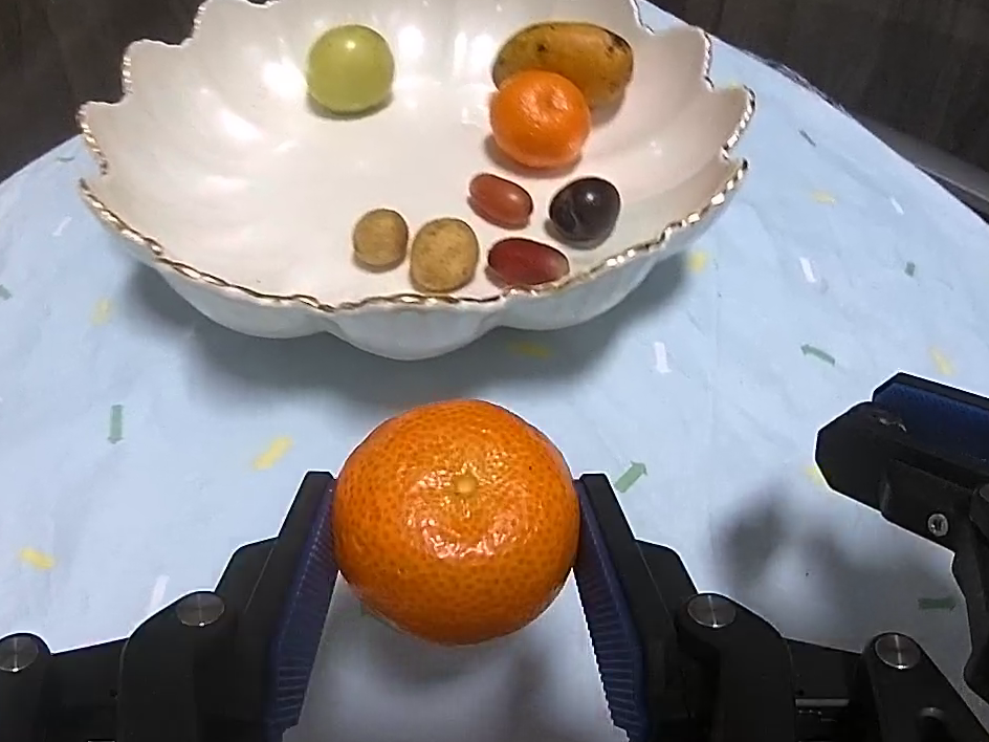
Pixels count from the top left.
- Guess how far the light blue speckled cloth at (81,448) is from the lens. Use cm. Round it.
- approx. 20 centimetres
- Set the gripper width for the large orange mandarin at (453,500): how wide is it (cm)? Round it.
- approx. 4 centimetres
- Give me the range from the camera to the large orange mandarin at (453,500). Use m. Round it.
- approx. 0.10 metres
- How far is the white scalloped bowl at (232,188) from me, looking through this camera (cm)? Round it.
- approx. 29 centimetres
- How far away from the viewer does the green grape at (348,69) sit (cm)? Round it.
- approx. 30 centimetres
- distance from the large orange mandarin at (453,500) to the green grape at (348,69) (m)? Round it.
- approx. 0.26 metres
